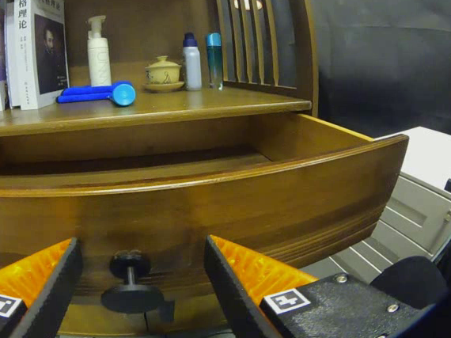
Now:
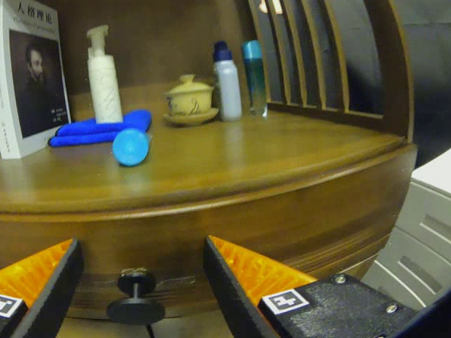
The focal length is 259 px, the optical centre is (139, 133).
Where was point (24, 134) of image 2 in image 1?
[41, 91]
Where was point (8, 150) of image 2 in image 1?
[28, 103]
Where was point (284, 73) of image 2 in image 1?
[237, 57]
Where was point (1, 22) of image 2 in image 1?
[29, 8]
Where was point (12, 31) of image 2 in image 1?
[36, 15]
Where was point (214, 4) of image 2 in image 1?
[188, 1]
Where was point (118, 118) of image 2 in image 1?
[108, 84]
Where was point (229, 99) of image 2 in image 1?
[192, 74]
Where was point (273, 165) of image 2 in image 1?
[211, 105]
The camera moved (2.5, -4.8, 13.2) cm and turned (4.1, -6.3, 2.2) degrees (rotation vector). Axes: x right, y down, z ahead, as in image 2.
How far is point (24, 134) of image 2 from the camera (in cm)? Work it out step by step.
Same point in image 1: (41, 91)
Lens distortion: too large to triangulate
Estimated depth ≈ 32.1 cm
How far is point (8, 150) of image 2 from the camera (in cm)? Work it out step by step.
Same point in image 1: (28, 103)
Lens distortion: too large to triangulate
Estimated depth ≈ 30.9 cm
